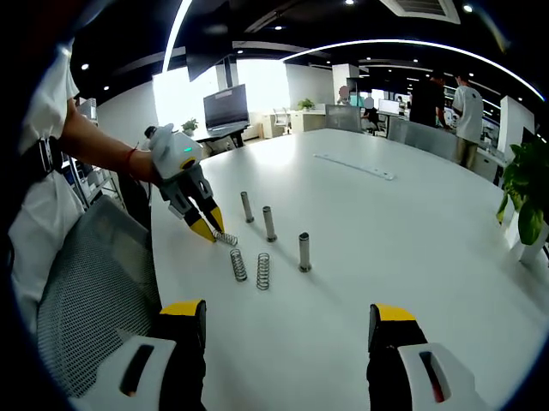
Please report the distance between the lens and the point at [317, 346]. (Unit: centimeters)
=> Depth: 15.0 cm.
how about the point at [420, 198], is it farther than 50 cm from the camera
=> No.
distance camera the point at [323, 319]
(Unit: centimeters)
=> 17.4 cm.
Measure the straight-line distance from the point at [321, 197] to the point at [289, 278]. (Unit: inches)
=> ~8.3 in
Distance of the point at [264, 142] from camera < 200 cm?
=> Yes.
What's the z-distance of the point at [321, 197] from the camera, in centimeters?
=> 38.2 cm or so.
